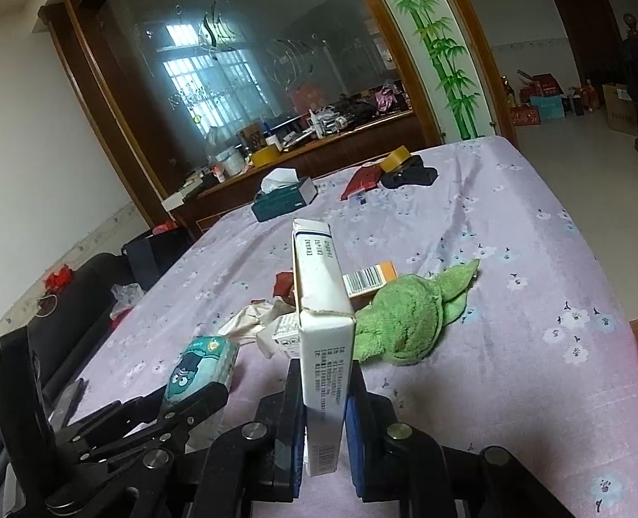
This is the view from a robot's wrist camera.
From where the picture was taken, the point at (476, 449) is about 15.8cm away.
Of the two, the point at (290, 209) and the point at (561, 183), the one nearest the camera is the point at (290, 209).
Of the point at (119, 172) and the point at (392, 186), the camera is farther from the point at (119, 172).
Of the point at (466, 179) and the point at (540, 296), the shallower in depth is the point at (540, 296).
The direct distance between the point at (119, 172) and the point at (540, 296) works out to 184.6cm.
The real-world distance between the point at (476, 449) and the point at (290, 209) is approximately 65.7cm.
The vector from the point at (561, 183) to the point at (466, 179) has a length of 194.8cm.
